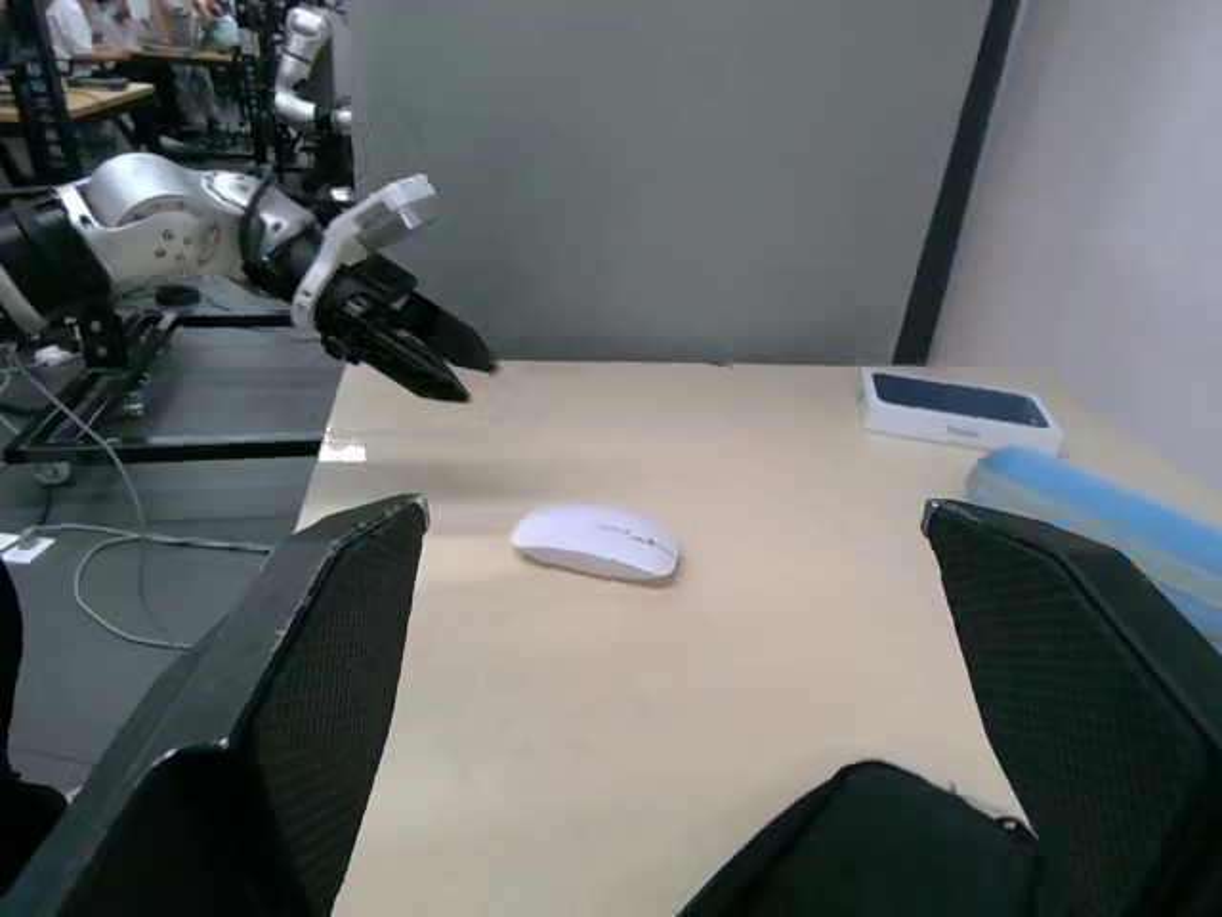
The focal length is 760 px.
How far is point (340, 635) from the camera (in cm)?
7.3
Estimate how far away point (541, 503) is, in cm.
52.2
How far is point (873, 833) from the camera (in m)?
0.293
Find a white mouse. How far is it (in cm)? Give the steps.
Position in the image: (587, 539)
Endpoints: (518, 525), (679, 557)
Size in the image = sqrt((679 - 518)^2 + (557 - 525)^2) = 164 px
Actual size: about 10.5 cm
Distance from the camera = focal length * actual size / size in the image = 760 * 10.5 / 164 = 48.7 cm
